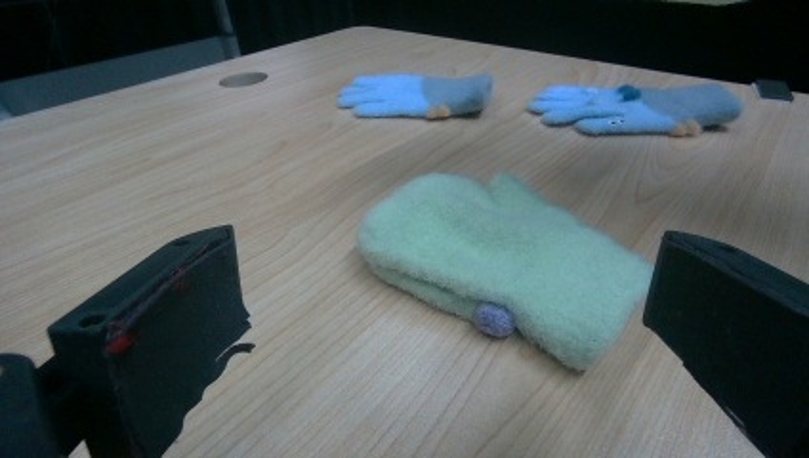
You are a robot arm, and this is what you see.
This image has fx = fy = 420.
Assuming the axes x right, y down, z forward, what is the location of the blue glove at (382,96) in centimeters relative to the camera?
(-1.8, -11.2, 34.7)
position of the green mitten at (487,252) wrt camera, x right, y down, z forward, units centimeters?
(3.4, 1.0, 17.0)
